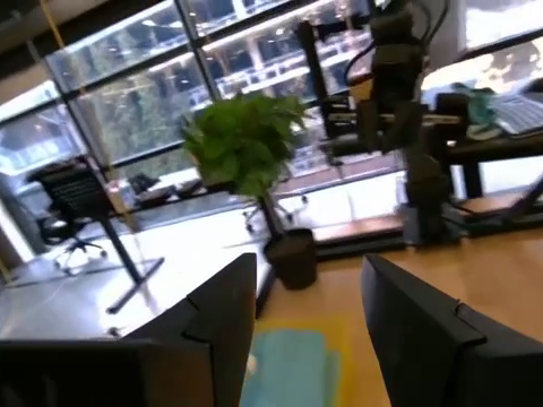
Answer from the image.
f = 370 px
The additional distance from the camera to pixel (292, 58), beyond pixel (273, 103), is 103 inches.
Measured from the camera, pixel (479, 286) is 24 inches away.
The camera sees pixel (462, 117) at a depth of 40 inches.
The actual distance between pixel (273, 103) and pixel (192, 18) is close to 124 inches.
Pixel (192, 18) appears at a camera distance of 130 inches.
